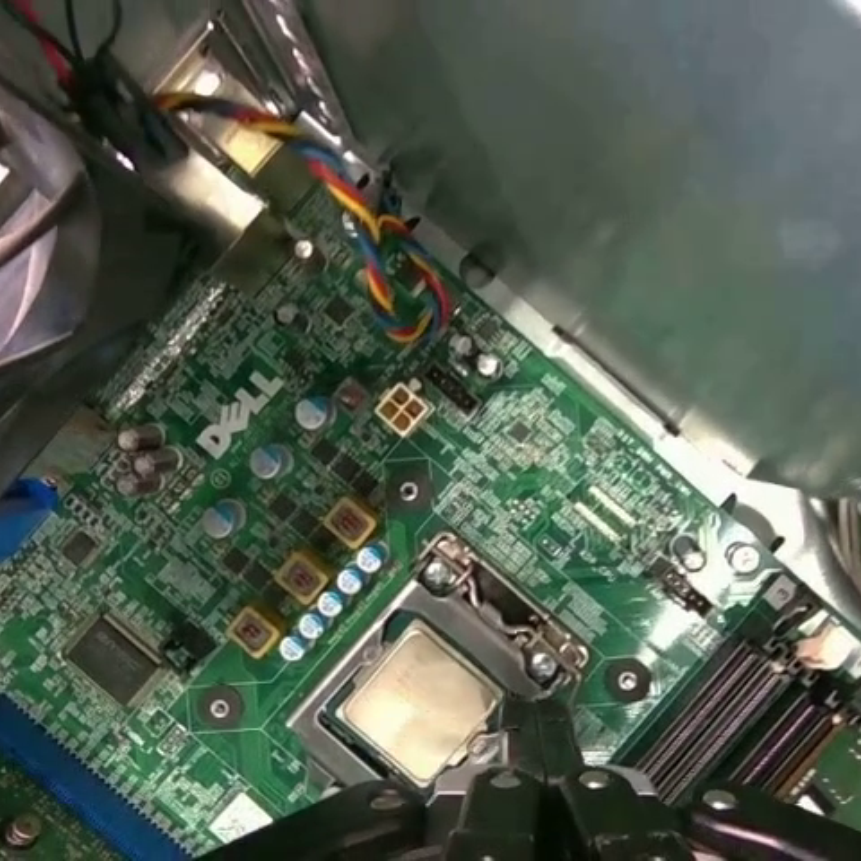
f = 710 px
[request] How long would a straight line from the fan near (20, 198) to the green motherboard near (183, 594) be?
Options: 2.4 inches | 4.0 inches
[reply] 4.0 inches
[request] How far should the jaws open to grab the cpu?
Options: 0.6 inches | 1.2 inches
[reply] 1.2 inches
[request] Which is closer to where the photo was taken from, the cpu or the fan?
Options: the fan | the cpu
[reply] the fan
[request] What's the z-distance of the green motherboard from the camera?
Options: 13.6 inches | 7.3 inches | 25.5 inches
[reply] 7.3 inches
